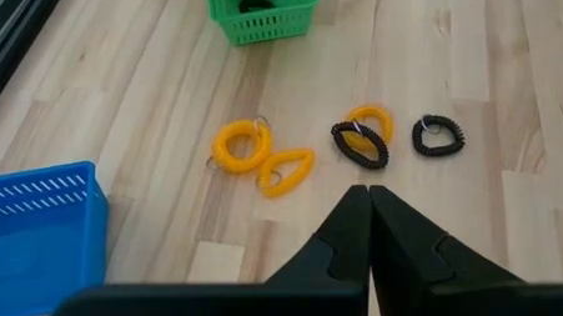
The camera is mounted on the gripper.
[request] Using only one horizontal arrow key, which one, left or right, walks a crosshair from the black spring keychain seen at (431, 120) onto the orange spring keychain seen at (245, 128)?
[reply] left
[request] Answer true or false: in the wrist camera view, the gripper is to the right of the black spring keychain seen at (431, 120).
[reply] false
